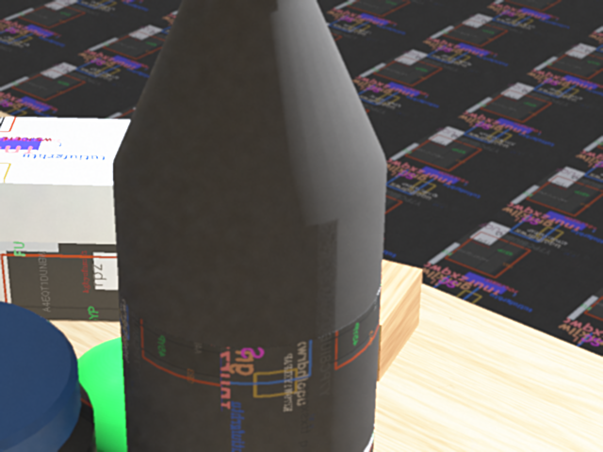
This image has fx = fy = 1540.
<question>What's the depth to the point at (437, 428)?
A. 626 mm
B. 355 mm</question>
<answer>A</answer>
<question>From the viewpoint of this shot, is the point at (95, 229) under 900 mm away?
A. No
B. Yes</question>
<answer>B</answer>
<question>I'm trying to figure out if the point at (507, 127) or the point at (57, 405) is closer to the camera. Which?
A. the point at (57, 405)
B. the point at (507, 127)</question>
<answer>A</answer>
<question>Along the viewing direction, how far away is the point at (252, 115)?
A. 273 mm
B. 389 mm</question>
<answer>B</answer>
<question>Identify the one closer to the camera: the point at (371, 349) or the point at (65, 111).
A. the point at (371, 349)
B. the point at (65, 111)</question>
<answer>A</answer>
